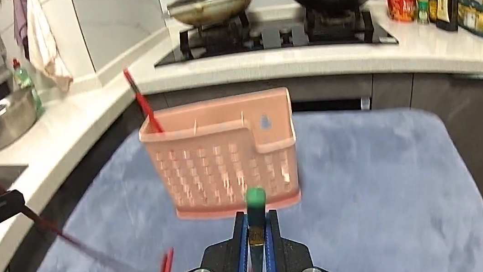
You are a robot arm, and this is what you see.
Prompt: In this wrist-camera shot, is the pink basket located at (215, 148) to the right or the left of the blue cloth located at (391, 212)?
Response: left

Prompt: vertically in the picture, does the pink basket located at (215, 148) go down or up to reach the blue cloth located at (391, 212)?
Response: down

Prompt: In this gripper camera view, is the pink basket located at (215, 148) too wide to fit between fingers that open to 300 mm? Answer yes or no.
Response: no

